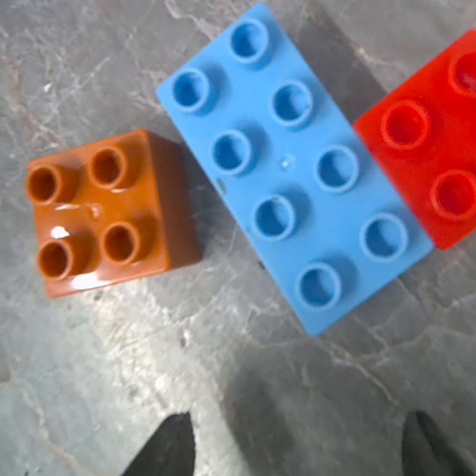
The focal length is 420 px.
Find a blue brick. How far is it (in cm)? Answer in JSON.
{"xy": [325, 219], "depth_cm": 8.9}
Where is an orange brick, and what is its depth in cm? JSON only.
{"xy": [106, 191], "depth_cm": 9.8}
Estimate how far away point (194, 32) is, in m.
0.117
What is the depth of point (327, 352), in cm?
10.6
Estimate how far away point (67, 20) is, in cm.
12.3
